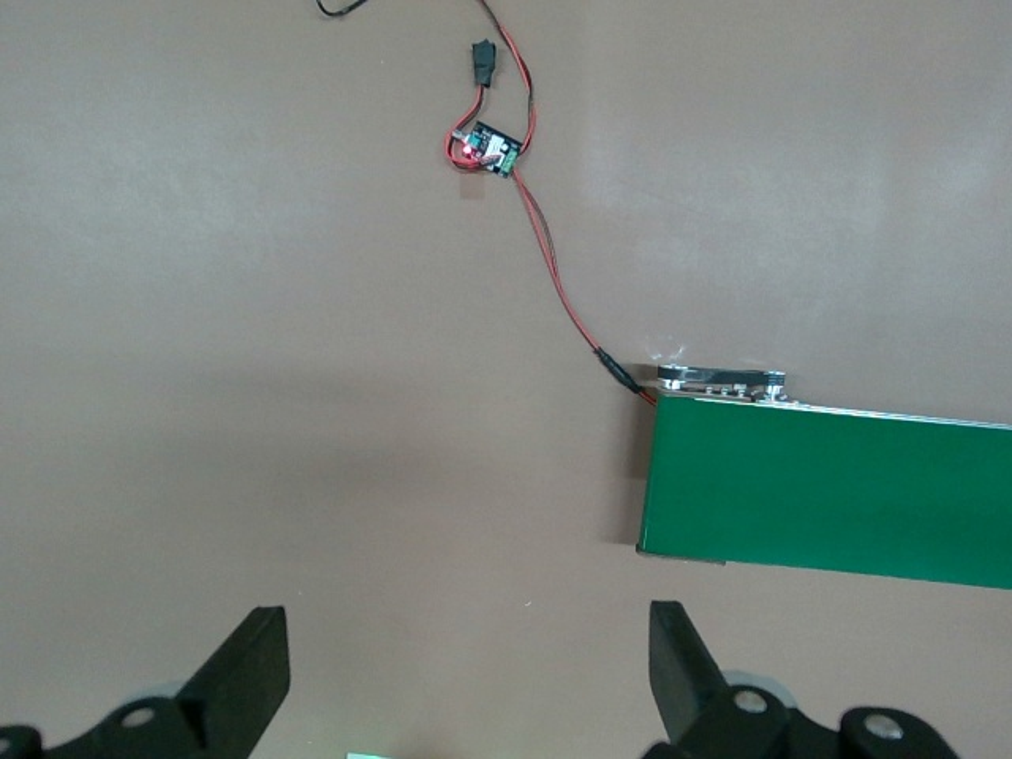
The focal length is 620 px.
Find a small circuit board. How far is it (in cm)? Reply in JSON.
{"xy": [490, 146], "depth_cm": 57.2}
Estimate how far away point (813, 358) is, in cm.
59.8
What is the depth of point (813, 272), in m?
0.585
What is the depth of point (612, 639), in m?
0.657
